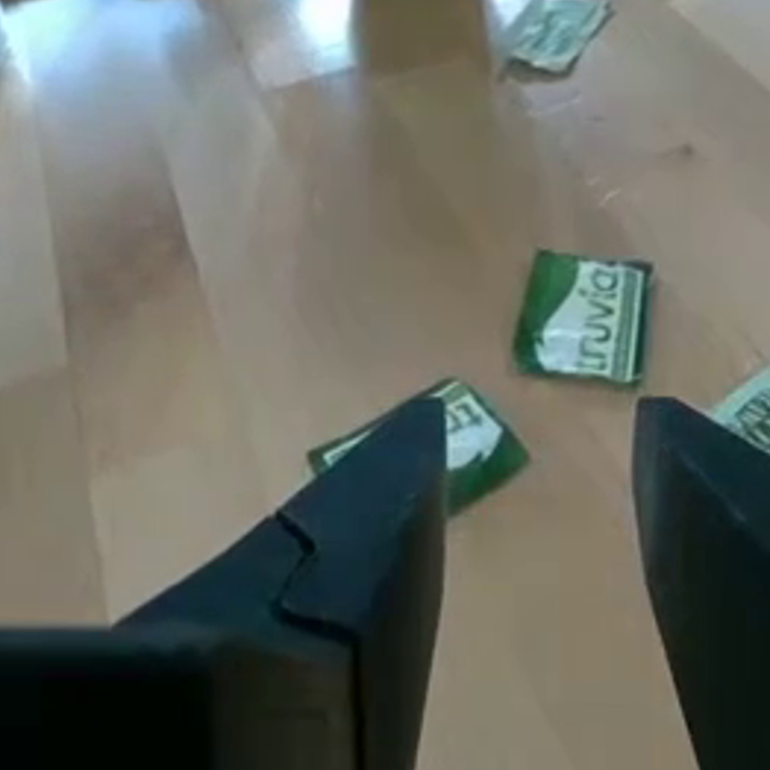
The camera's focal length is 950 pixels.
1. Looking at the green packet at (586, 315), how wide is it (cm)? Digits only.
4.0
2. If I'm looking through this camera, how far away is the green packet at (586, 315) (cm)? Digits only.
30.6
